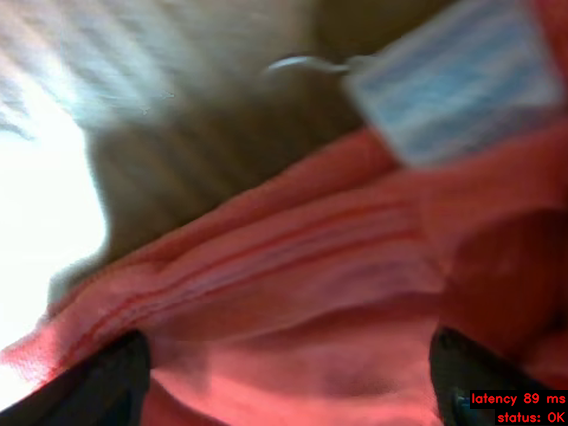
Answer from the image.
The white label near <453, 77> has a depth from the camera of 7.7 centimeters.
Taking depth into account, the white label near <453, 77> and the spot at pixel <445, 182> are 2.3 centimeters apart.
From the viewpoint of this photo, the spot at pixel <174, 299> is 9.3 centimeters away.
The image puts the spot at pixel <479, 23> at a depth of 7.3 centimeters.
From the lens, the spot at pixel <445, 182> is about 8.7 centimeters away.
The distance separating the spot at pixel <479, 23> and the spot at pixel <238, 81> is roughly 4.8 centimeters.
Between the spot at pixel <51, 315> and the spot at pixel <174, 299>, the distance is 3.2 centimeters.
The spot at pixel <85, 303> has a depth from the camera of 9.3 centimeters.
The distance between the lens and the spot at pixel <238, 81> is 7.6 centimeters.
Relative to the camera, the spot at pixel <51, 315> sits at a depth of 9.6 centimeters.
